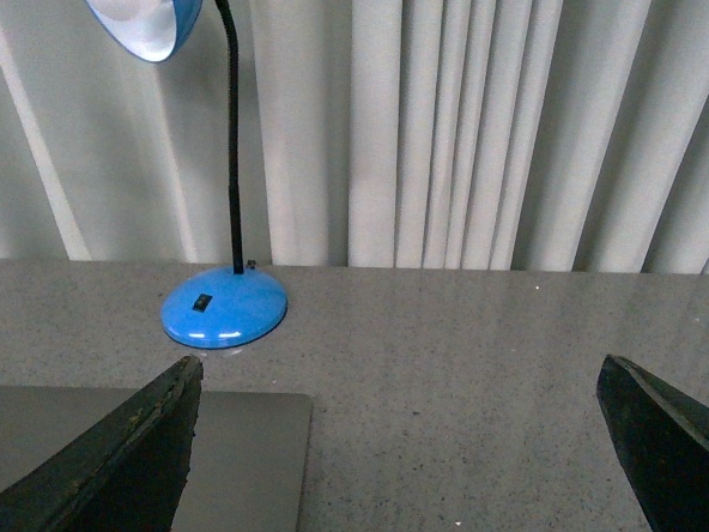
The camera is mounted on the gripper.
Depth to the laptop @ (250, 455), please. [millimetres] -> 372 millimetres
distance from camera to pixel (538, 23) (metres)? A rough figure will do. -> 0.46 metres
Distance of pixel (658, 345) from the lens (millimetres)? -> 499 millimetres
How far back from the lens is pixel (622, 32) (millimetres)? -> 465 millimetres
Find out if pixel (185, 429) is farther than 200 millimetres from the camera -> no
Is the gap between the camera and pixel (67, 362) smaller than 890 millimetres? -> yes
